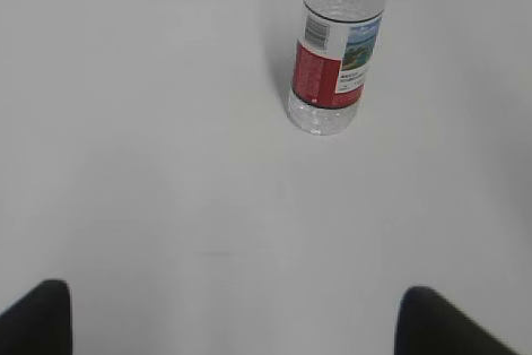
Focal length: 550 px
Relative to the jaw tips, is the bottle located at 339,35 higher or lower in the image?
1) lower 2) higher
2) higher
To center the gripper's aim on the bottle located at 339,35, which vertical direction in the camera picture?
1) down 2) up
2) up
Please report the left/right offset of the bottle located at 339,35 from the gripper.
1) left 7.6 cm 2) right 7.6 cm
2) right 7.6 cm
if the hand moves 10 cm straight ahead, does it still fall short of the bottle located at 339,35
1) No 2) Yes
2) Yes
